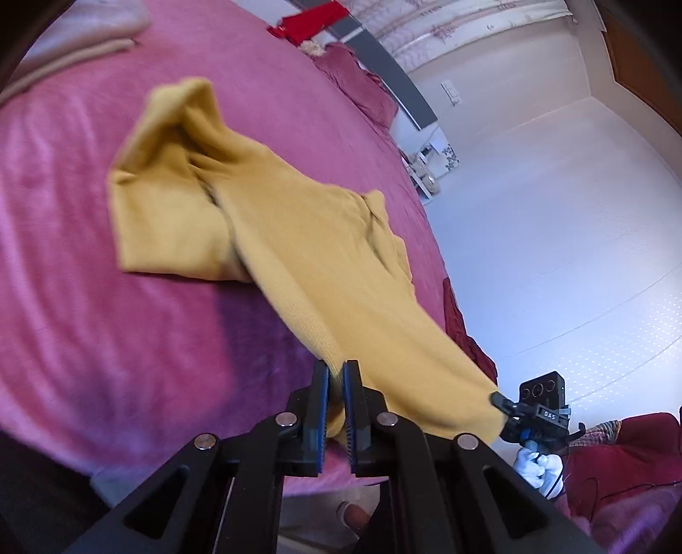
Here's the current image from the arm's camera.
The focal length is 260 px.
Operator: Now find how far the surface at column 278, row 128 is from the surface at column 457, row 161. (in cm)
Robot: 224.5 cm or so.
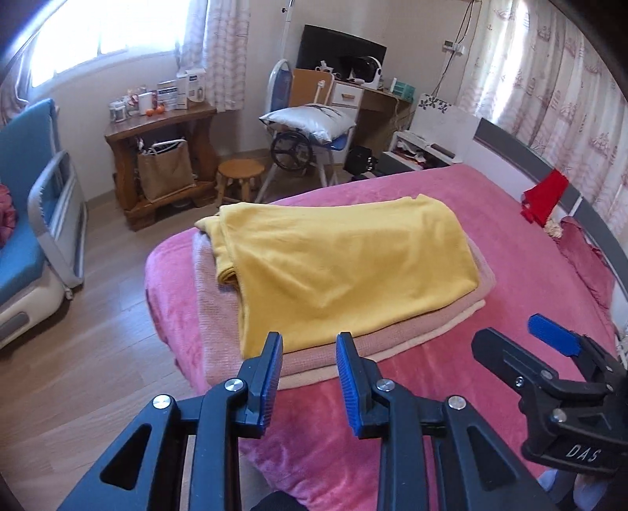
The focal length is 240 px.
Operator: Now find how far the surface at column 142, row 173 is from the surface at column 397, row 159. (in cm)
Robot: 162.9 cm or so.
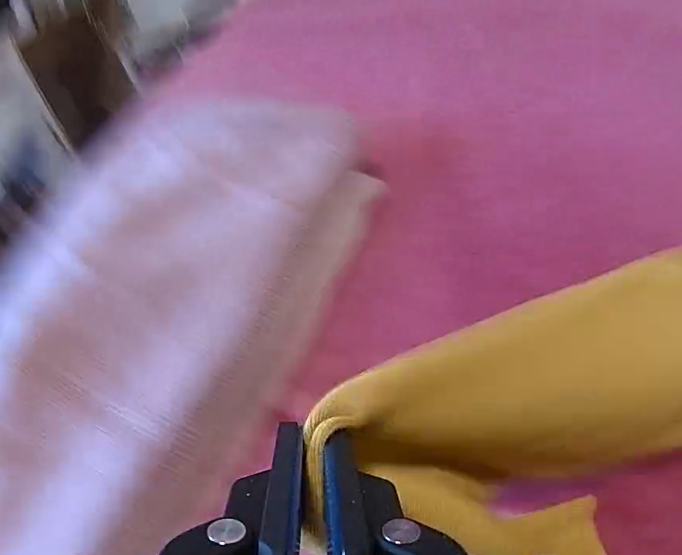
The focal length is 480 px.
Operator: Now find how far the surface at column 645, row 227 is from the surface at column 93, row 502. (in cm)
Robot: 37.5 cm or so.
